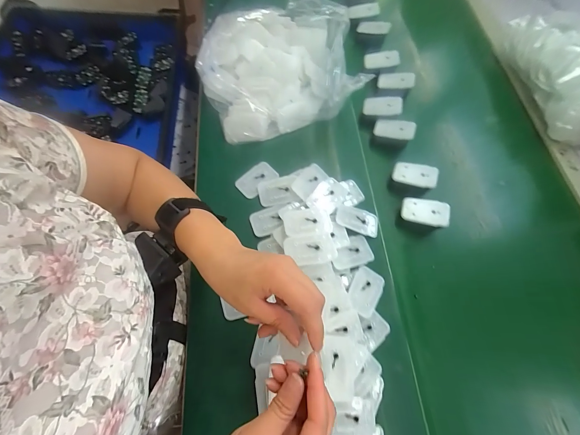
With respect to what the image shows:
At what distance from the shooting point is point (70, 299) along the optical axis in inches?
7.48

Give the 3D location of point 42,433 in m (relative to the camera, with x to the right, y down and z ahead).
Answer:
(-0.152, 0.133, 0.162)

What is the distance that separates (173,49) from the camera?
0.719m

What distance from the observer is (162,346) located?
0.328m

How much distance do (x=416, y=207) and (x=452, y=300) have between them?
0.413 m

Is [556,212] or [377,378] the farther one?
[556,212]

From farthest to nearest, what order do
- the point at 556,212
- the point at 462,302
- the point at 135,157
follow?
the point at 462,302
the point at 556,212
the point at 135,157

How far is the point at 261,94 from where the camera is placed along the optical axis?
1.547ft

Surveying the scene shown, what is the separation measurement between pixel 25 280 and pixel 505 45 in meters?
0.858

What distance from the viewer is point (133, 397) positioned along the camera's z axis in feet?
0.688

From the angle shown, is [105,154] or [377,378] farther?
[377,378]

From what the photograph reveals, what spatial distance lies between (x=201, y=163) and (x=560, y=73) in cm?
68.3

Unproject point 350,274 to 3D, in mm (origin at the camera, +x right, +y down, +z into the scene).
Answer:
(89, 85, 391)

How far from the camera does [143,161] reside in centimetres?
32.0

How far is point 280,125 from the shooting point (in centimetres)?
47.0

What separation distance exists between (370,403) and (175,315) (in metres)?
0.273

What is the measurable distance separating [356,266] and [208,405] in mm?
263

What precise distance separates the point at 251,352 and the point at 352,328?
13.8 cm

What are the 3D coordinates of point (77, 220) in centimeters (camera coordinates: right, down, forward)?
(-15.9, 0.2, 19.6)

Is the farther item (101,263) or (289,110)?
(289,110)

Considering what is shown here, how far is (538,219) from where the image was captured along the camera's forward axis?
0.589m

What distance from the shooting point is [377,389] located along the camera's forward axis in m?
0.340

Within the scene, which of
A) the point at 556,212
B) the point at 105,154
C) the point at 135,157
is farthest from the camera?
the point at 556,212
